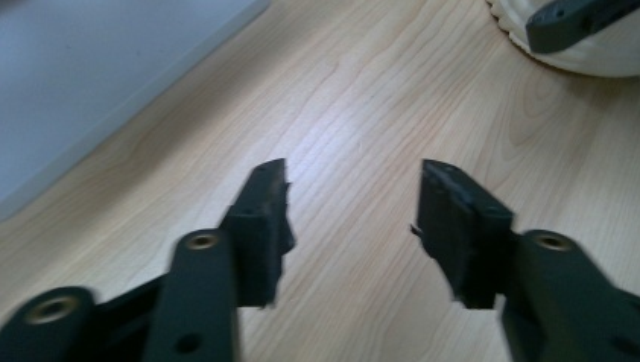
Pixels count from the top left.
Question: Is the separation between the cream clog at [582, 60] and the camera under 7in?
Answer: No

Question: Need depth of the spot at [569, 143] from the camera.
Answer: 9.0in

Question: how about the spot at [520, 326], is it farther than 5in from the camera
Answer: No

